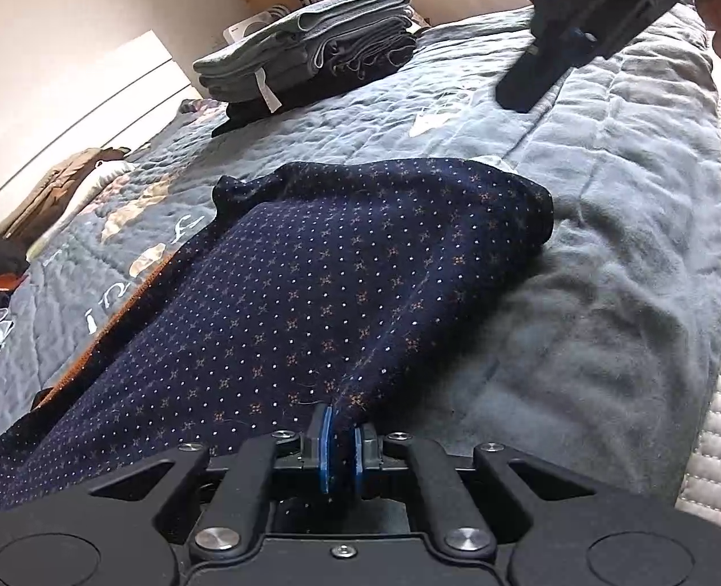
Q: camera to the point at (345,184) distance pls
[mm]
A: 264
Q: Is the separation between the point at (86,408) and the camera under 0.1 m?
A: nope
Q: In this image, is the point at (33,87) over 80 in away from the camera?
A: nope
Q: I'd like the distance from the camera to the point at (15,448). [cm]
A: 24.3
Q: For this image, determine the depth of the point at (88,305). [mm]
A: 460
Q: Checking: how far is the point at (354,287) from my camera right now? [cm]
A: 19.6
